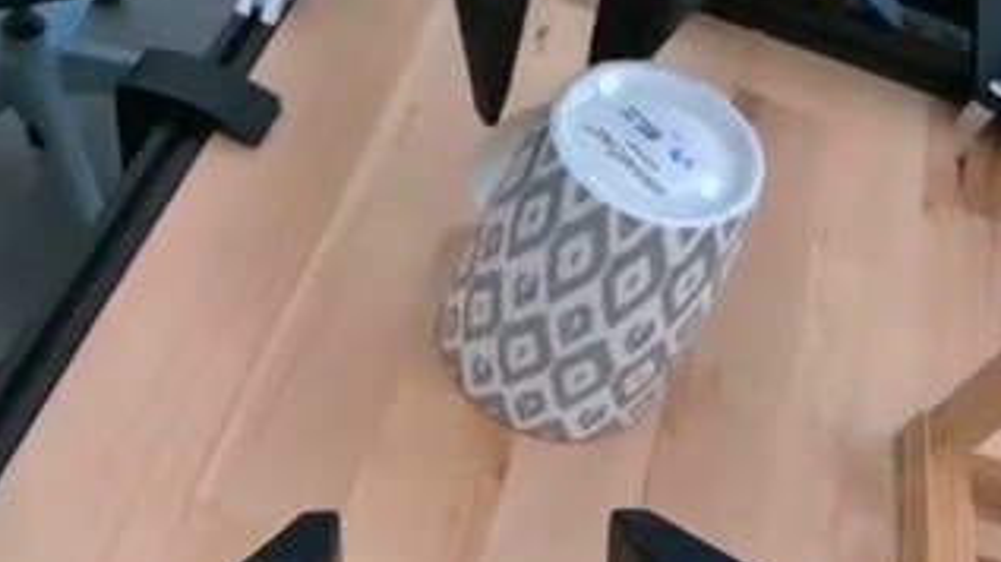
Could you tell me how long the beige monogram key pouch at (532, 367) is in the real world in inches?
No beige monogram key pouch in view.

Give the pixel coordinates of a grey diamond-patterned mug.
(604, 273)

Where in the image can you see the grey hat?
Not visible.

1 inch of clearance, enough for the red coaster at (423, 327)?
Red coaster not found.

